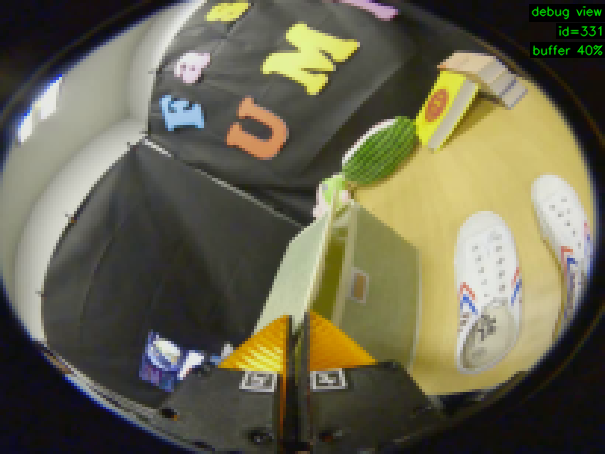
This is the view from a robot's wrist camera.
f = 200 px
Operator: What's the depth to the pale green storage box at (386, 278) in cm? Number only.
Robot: 23.2
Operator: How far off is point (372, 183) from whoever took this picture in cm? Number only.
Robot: 65.6
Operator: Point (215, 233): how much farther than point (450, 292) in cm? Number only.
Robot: 80.7
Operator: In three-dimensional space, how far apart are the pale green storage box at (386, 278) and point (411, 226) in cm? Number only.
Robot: 21.0
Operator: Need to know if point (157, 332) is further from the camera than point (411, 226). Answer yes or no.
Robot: yes
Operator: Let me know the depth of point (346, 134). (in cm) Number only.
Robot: 70.2
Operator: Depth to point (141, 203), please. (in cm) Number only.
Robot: 87.2
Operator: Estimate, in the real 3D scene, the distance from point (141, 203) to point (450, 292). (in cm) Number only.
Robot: 132.6
